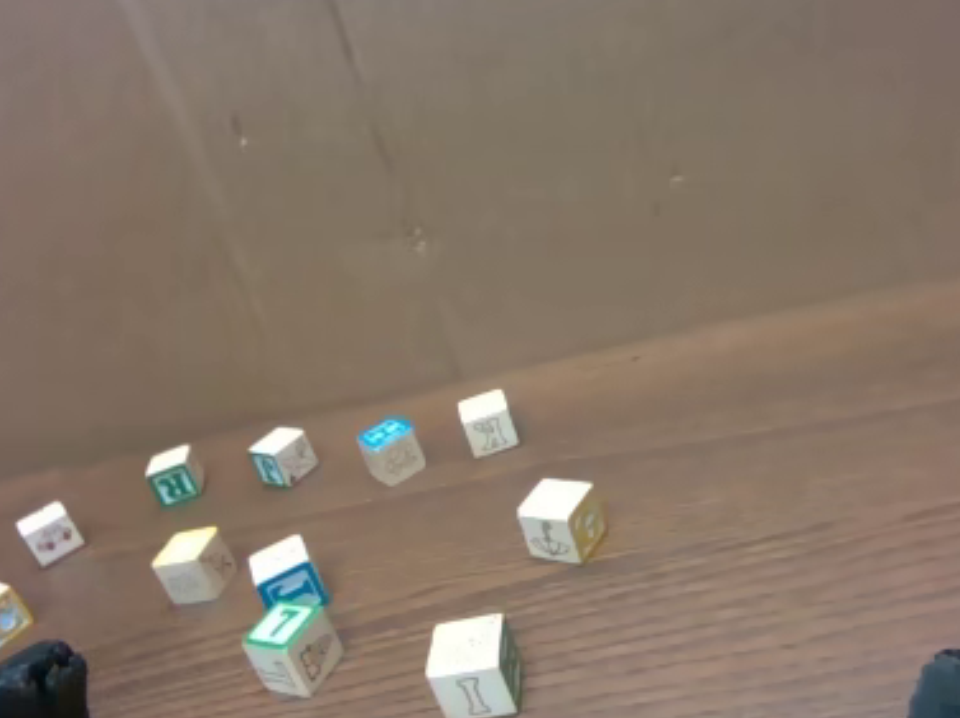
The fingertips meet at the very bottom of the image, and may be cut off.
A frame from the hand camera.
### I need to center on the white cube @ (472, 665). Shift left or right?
Left.

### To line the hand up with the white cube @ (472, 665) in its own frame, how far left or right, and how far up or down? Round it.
2 cm left; 16 cm down.

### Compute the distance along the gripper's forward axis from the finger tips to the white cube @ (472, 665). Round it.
18 cm.

